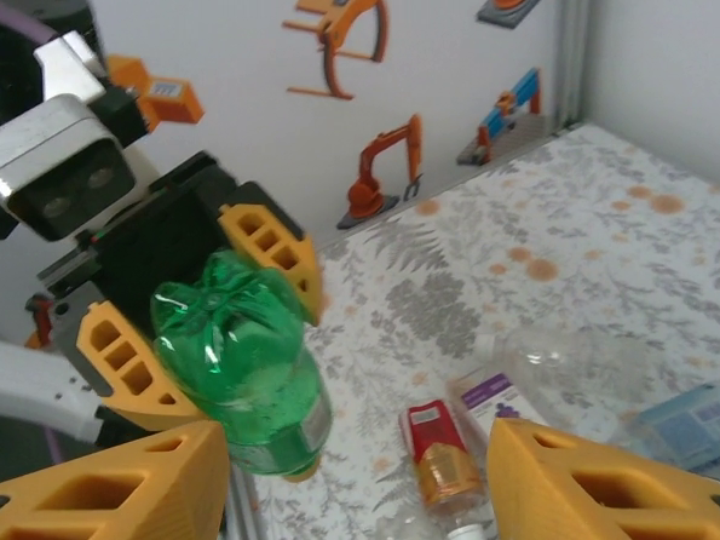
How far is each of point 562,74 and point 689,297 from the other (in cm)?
46.3

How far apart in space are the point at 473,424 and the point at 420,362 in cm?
11.8

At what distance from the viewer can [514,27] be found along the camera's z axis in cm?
74.4

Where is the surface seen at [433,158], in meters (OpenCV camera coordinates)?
(0.129, -0.196, 0.837)

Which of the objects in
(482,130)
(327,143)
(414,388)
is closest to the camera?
(414,388)

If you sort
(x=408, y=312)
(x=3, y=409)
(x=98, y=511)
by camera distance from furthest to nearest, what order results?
(x=408, y=312)
(x=3, y=409)
(x=98, y=511)

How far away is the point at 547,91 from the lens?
846mm

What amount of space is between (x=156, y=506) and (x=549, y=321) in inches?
22.34

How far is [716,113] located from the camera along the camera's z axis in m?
0.661

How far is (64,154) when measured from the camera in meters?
0.155

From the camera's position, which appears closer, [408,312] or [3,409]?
[3,409]

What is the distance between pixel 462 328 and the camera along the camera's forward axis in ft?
1.945

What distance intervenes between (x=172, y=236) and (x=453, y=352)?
41.5cm

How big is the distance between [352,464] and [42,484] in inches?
18.66

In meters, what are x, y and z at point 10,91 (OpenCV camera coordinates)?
(-0.165, -0.084, 0.222)

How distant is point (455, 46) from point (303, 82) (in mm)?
245

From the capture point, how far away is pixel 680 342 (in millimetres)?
512

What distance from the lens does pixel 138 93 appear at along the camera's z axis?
592mm

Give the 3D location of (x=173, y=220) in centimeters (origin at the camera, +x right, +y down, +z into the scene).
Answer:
(-8.8, -2.3, 22.3)

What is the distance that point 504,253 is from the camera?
662 mm

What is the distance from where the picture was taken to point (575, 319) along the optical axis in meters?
0.563

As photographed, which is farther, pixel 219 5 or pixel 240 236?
pixel 219 5

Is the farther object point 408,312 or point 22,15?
point 408,312
